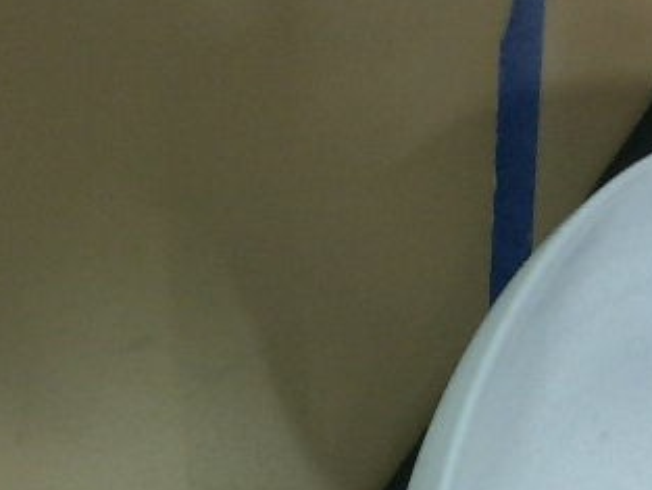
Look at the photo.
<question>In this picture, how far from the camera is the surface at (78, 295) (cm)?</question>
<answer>It's roughly 20.5 cm from the lens.</answer>
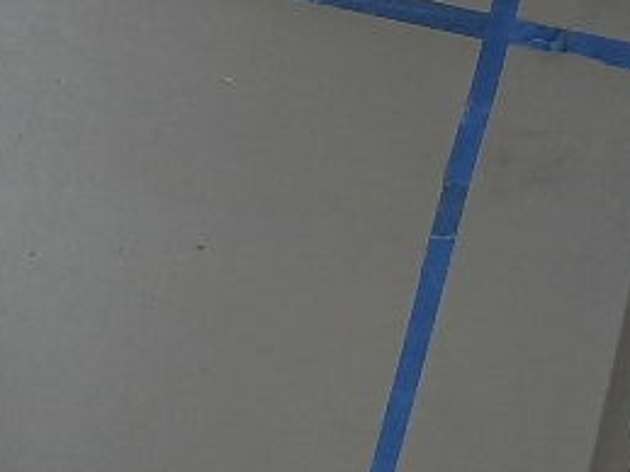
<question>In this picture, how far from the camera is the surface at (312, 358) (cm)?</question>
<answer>It's roughly 46.3 cm from the lens.</answer>
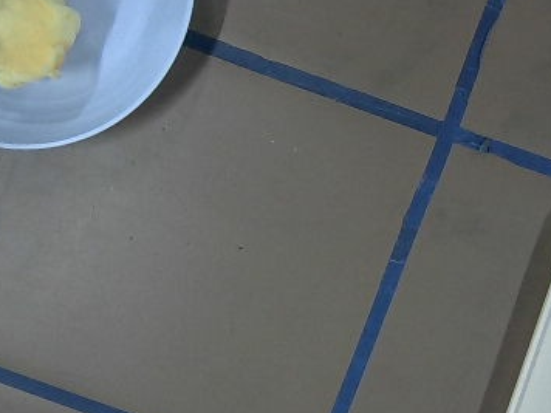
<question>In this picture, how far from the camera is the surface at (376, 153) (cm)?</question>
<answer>It's roughly 43.0 cm from the lens.</answer>
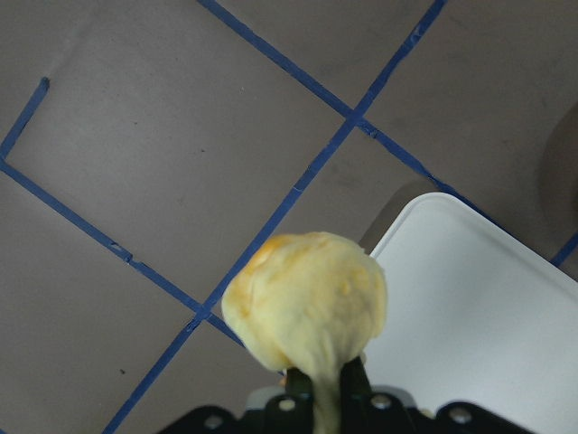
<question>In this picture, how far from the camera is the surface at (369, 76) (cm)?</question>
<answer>It's roughly 38.0 cm from the lens.</answer>
